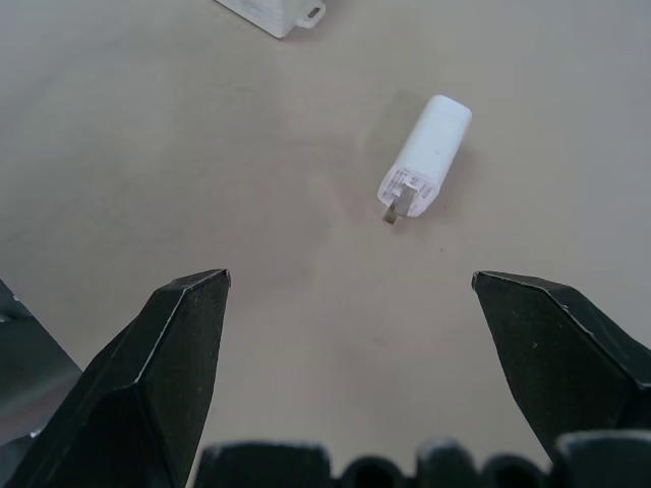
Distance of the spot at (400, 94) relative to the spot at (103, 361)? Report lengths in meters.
0.206
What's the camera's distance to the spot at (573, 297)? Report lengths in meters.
0.072
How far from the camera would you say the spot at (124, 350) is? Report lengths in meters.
0.063
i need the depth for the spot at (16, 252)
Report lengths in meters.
0.174
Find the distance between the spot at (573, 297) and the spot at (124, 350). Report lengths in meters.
0.077
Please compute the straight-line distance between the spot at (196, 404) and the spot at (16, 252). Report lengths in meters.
0.148
